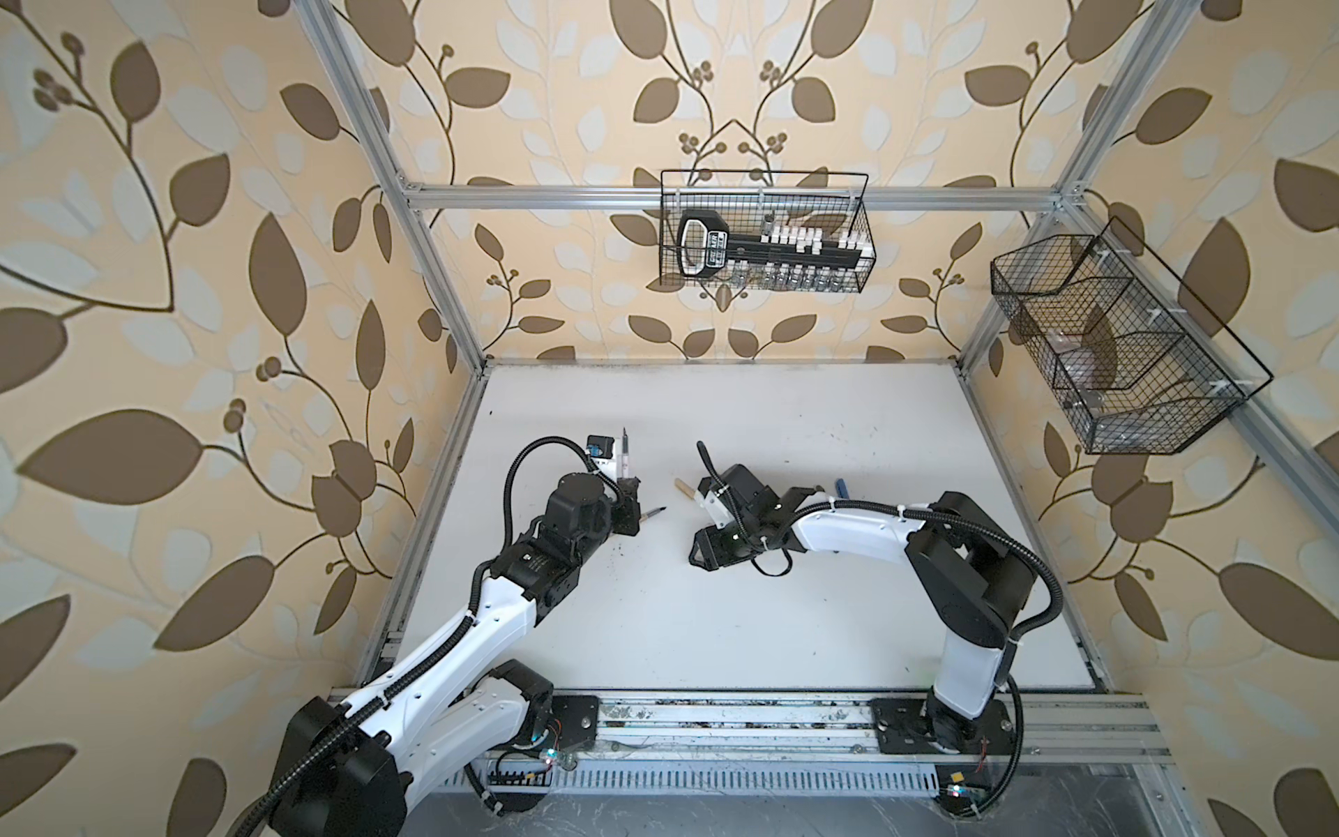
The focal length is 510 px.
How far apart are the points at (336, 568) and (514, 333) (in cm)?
60.6
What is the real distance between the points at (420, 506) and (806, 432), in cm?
81.0
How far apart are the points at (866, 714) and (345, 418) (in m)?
0.923
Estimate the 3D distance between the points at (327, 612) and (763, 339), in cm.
97.1
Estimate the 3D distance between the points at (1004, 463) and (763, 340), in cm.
58.4
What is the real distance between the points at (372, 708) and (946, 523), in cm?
55.7
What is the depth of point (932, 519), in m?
0.526
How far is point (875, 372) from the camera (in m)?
1.216
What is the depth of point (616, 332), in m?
1.200
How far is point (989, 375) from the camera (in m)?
1.184
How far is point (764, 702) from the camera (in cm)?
78.2
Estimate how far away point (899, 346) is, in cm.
122.4
